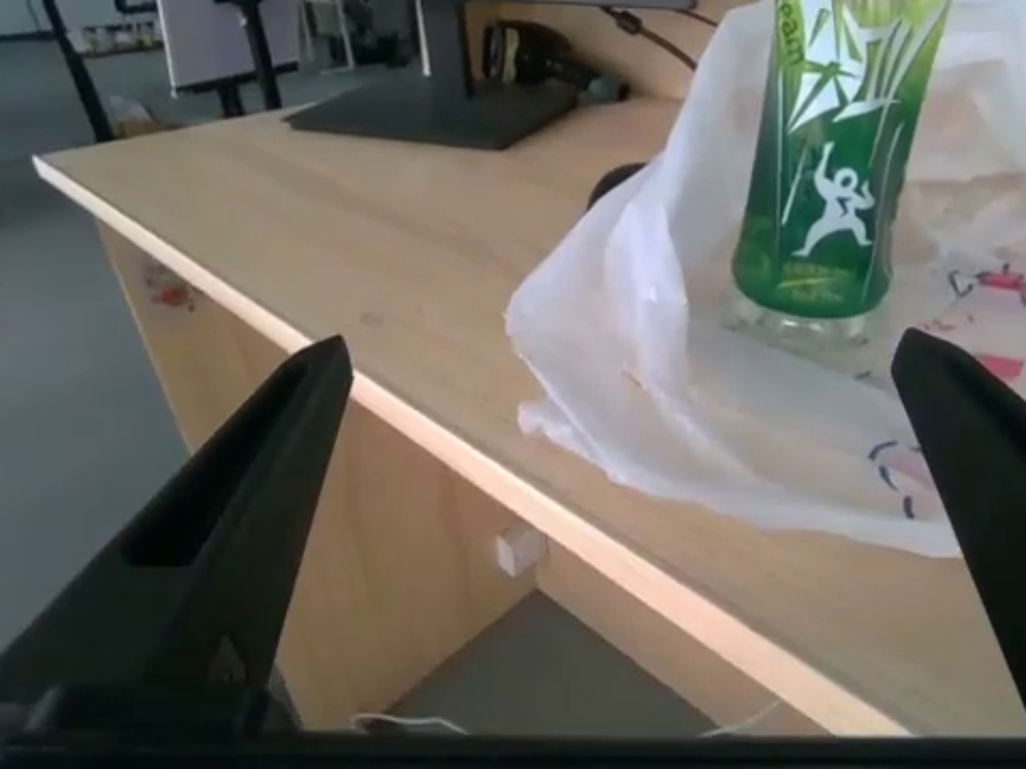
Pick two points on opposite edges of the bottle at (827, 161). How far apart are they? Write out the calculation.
True size ≈ 5.7 cm
Endpoints: (758, 150), (903, 174)
Size in the image = √((903 − 758)² + (174 − 150)²) = 147 px
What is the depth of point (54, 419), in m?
1.773
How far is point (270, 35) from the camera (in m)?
1.029
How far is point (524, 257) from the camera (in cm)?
39.7
